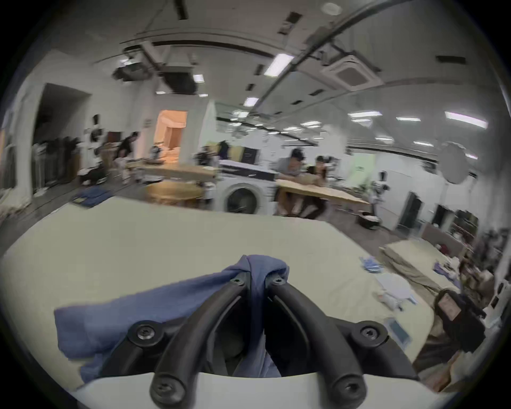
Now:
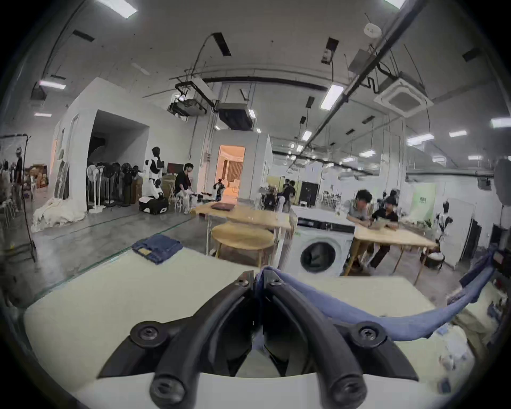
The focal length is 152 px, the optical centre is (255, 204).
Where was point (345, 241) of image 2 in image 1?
[266, 187]
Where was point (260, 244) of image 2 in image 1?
[190, 196]
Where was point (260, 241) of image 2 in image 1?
[189, 194]
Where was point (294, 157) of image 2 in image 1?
[238, 124]
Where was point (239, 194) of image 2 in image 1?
[178, 160]
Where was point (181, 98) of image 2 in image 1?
[128, 63]
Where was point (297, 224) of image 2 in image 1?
[220, 171]
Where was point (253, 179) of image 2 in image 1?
[193, 145]
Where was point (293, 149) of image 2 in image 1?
[237, 116]
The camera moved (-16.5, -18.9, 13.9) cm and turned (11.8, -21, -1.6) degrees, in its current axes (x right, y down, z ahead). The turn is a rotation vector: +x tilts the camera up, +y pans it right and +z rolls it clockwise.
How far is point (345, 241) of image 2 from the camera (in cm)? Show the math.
Same point in image 1: (266, 187)
Lens distortion: too large to triangulate
Estimated depth ~ 121.7 cm
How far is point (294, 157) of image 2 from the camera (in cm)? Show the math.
Same point in image 1: (238, 124)
Lens distortion: too large to triangulate
Estimated depth ~ 812.4 cm
